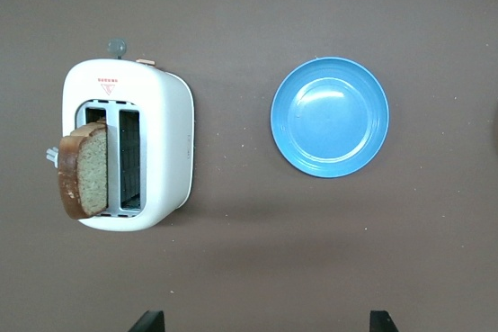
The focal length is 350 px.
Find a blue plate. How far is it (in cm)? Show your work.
Pixel: (330, 111)
Edge pixels: (329, 57), (329, 176)
Size in pixels = 176 - 57 = 119 px
True size ≈ 19.8 cm
Distance = focal length * true size / size in pixels = 350 * 19.8 / 119 = 58.2 cm
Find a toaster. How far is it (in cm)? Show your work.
Pixel: (145, 102)
Edge pixels: (128, 60), (128, 230)
Size in pixels = 230 - 60 = 170 px
True size ≈ 21.7 cm
Distance = focal length * true size / size in pixels = 350 * 21.7 / 170 = 44.7 cm
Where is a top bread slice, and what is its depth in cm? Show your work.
Pixel: (83, 151)
Edge pixels: (81, 127), (83, 218)
Size in pixels = sqrt((83 - 81)^2 + (218 - 127)^2) = 91 px
True size ≈ 10.4 cm
Distance = focal length * true size / size in pixels = 350 * 10.4 / 91 = 40.0 cm
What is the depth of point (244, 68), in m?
0.586
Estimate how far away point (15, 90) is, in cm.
57.6
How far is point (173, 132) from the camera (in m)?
0.476
